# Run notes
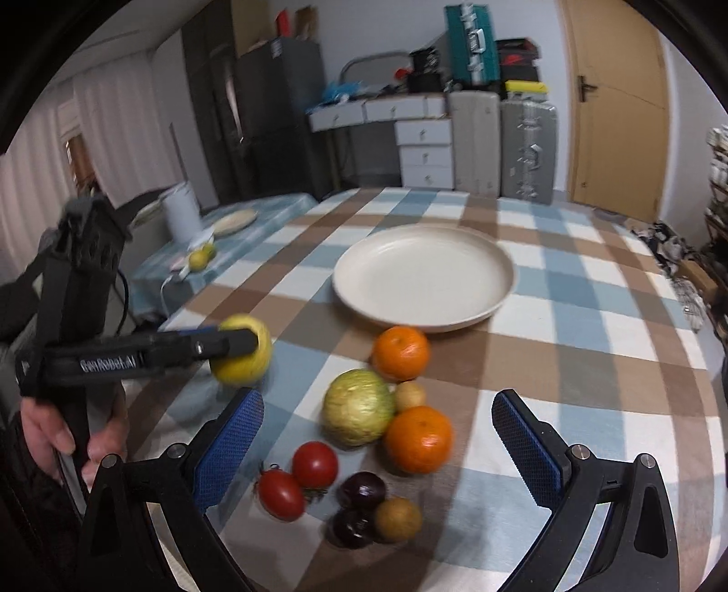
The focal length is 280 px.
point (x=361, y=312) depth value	24.0 centimeters
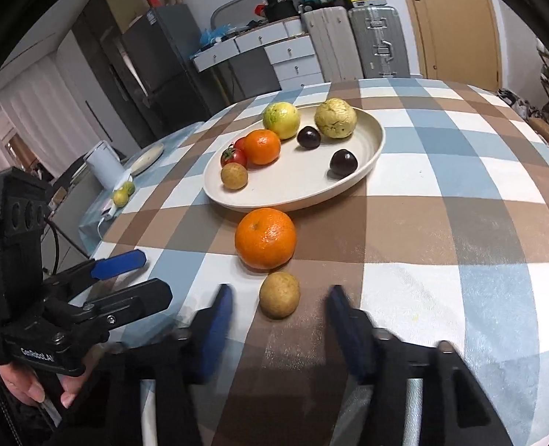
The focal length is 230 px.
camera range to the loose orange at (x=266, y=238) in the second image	13.7 centimeters
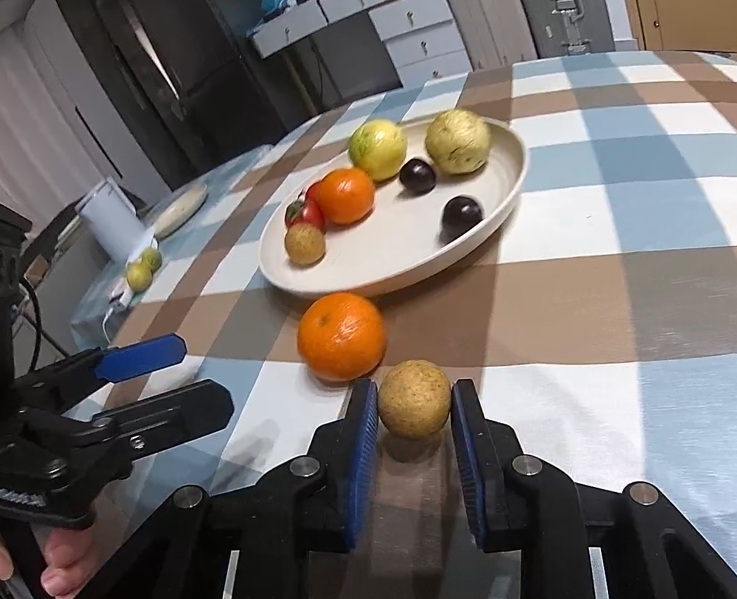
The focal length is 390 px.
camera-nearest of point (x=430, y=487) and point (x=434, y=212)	Point (x=430, y=487)
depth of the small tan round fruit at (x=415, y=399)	11.4 centimeters
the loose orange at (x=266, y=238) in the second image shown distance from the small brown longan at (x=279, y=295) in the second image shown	3.6 centimeters
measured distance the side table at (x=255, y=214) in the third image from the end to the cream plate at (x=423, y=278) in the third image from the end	77.8 centimeters
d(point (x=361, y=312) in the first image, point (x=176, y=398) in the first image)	20.6 centimeters
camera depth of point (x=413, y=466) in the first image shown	13.7 centimeters
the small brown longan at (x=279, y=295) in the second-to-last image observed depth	11.8 centimeters
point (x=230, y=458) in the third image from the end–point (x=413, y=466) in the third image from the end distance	9.8 centimeters
